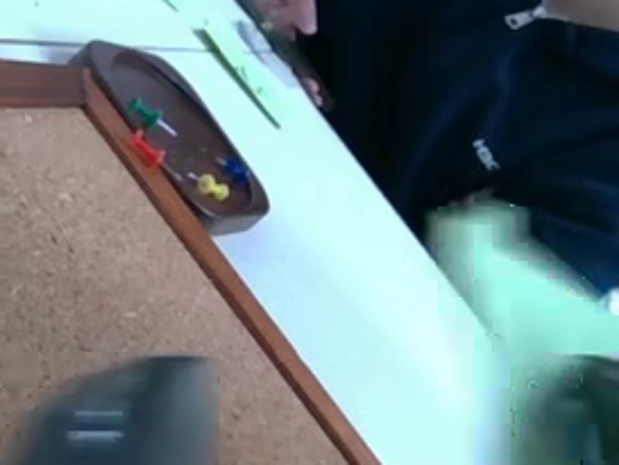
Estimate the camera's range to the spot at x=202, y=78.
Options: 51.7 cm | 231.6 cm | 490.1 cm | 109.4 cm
51.7 cm
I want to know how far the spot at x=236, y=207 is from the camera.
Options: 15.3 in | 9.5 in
15.3 in
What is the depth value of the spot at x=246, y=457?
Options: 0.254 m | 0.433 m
0.254 m
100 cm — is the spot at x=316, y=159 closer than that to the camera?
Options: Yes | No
Yes
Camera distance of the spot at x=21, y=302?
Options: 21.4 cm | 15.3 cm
21.4 cm
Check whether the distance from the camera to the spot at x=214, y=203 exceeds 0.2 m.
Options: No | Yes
Yes
